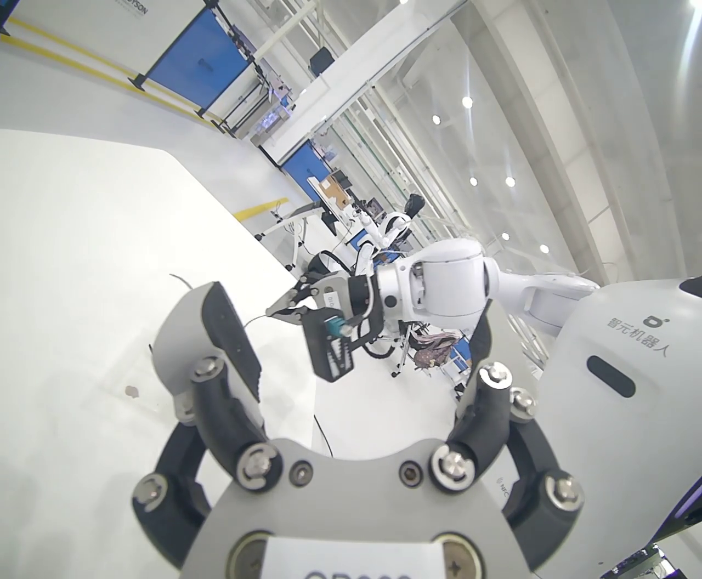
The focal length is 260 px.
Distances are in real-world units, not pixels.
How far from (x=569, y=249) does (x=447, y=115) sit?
10.807 feet

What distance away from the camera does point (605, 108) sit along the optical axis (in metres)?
2.67

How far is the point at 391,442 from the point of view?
2033mm

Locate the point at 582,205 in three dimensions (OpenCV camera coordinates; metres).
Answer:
(3.353, -1.256, 3.739)

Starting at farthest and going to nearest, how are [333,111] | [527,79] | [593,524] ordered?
[333,111]
[527,79]
[593,524]

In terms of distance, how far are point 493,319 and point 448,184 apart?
235.38 inches

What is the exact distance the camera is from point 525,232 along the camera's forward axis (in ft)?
16.56

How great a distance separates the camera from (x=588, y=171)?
350.5cm

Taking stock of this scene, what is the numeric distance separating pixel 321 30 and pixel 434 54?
1.89 meters

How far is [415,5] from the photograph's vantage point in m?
3.19

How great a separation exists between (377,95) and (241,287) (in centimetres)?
607.1

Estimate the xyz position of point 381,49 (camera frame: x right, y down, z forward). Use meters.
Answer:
(0.335, -3.470, 3.613)

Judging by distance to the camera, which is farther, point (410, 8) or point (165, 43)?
point (410, 8)

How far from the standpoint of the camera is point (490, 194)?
5.13 meters

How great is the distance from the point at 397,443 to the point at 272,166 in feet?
17.81

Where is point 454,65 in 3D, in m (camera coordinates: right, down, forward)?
(1.475, -3.420, 3.815)

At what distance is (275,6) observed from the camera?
381.2 cm

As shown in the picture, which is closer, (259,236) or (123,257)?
(123,257)

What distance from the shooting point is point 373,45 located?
360.8 cm

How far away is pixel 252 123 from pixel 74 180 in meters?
5.26

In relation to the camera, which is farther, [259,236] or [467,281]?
[259,236]

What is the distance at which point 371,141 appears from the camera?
5485 millimetres

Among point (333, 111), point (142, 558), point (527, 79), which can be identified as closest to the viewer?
point (142, 558)
